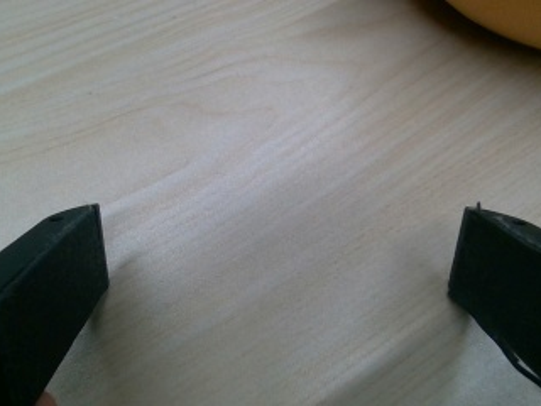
From this vantage point, how far off is the surface at (x=251, y=325)? Round it. Don't use digits. ten centimetres
How far back from the lens is the surface at (x=235, y=100)? Round it. Don't use digits. thirteen centimetres
Determine whether the surface at (x=516, y=285) or the surface at (x=41, y=119) is closer to the camera. the surface at (x=516, y=285)
How far apart are the surface at (x=437, y=76) and the surface at (x=251, y=325) in real space, point to point? Round it. Don't use digits. eleven centimetres
Please give distance of the surface at (x=289, y=70) from the surface at (x=516, y=178). Round it. Don't use digits. eight centimetres
How far does the camera sit from the surface at (x=516, y=178)? Round it. Don't use digits. twelve centimetres
Let me know the depth of the surface at (x=437, y=76). Round it. Don't use digits. fourteen centimetres
In this picture, how far from the camera is the surface at (x=289, y=70)? Round it. Don't use digits. fourteen centimetres
